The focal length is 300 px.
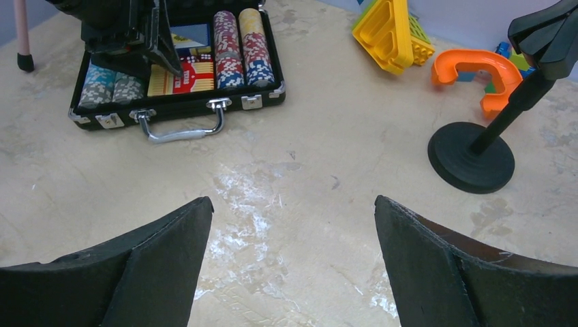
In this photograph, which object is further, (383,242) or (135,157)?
(135,157)

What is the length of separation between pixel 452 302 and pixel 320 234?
0.274m

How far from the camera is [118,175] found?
0.386 m

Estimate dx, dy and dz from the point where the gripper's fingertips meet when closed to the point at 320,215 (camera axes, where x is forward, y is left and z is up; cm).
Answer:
(21.2, -3.3, -3.2)

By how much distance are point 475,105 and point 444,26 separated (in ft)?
0.618

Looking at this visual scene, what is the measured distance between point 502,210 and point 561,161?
0.434 feet

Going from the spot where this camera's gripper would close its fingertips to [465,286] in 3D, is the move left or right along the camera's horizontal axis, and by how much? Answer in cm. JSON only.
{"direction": "right", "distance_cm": 4.4}

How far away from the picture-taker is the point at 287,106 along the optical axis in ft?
1.479

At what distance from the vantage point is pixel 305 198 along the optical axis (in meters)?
0.372

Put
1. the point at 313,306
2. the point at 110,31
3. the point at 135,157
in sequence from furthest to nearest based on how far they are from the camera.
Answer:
the point at 135,157
the point at 110,31
the point at 313,306

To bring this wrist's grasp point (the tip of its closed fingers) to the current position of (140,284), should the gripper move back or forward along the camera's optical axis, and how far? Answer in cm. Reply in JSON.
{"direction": "back", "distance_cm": 6.8}

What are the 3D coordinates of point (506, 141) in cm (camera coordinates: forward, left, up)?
(42.1, -30.4, 3.8)

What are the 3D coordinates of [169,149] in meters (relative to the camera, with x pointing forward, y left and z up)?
(0.408, 0.173, 0.025)

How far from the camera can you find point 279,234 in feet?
1.140

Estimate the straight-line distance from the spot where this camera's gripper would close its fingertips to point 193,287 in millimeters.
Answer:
53

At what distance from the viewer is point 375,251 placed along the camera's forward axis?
339mm

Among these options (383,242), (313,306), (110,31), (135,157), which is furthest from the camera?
(135,157)

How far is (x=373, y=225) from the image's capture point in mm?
355

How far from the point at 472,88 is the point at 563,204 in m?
0.211

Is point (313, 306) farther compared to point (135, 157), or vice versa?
point (135, 157)

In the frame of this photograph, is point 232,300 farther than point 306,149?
No

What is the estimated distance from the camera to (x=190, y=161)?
1.309ft

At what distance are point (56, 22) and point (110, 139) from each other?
33.2 cm

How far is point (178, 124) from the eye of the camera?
0.428m

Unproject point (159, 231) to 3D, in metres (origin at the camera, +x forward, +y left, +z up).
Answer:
(0.096, 0.044, -0.021)

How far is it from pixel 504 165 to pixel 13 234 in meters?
0.609

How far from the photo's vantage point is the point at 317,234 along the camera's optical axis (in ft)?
1.143
